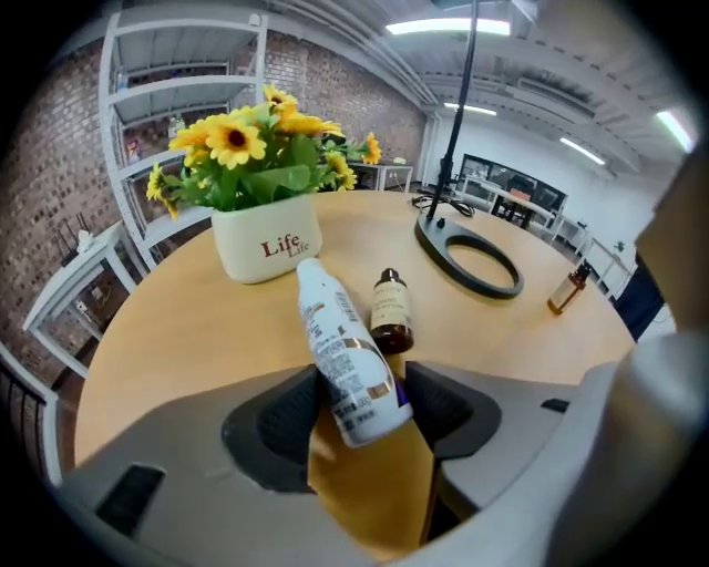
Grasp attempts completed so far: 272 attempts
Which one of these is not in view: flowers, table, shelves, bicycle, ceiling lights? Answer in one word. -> bicycle
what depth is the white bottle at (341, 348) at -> About 8.9 centimeters.
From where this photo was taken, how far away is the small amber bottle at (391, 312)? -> About 11.8 centimeters.
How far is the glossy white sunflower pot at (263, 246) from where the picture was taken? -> About 15.3 centimeters.
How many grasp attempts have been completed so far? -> 272 attempts
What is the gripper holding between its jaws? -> a white bottle
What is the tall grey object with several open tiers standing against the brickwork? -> a shelving unit
